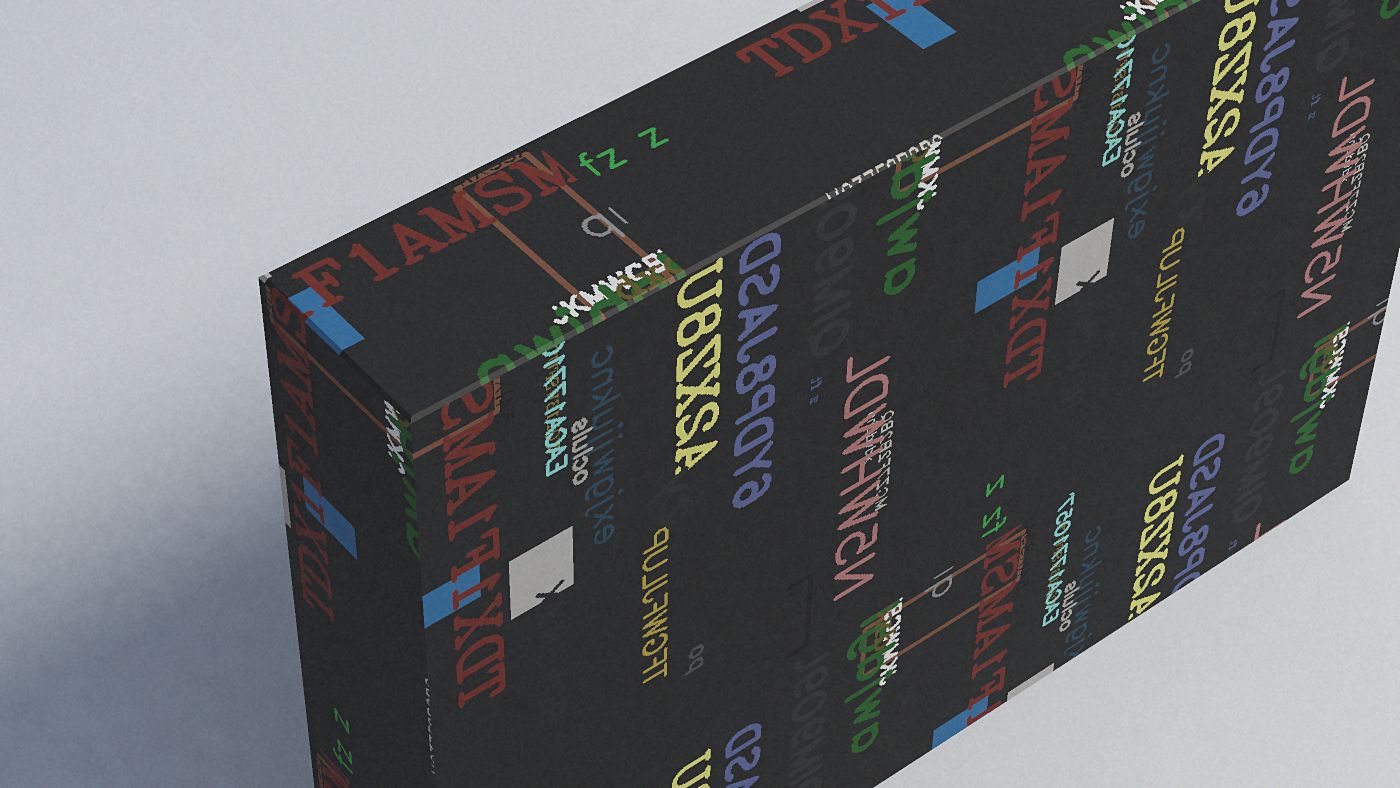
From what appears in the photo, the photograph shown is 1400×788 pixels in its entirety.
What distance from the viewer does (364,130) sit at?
0.946m

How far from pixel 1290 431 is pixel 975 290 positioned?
0.162m

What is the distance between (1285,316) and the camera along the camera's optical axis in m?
0.777

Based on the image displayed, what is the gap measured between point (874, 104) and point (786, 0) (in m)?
0.349

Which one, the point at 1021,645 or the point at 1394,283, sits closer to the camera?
the point at 1021,645

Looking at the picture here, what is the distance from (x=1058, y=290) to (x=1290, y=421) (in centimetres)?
13.0

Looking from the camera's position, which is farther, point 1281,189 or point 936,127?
point 1281,189

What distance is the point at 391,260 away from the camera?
0.614m

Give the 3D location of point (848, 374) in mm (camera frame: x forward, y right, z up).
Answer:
(668, 30, 4)

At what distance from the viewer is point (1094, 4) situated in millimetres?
671

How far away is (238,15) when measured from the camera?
3.225 feet

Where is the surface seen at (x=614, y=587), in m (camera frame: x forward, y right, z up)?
(0.657, -0.017, -0.038)

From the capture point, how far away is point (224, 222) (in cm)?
91.7

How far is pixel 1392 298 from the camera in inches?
35.50

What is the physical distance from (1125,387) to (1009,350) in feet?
0.172

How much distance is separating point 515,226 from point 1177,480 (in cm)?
23.0

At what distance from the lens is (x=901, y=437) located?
696 mm

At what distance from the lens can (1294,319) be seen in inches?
30.74

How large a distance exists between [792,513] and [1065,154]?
0.303 ft

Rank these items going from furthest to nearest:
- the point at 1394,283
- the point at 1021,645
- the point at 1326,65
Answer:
the point at 1394,283
the point at 1021,645
the point at 1326,65

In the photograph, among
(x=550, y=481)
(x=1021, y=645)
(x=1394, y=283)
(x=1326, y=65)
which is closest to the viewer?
(x=550, y=481)

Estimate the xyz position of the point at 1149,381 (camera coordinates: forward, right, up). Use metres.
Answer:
(0.752, 0.102, 0.003)

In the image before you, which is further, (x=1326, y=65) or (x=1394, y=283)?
(x=1394, y=283)
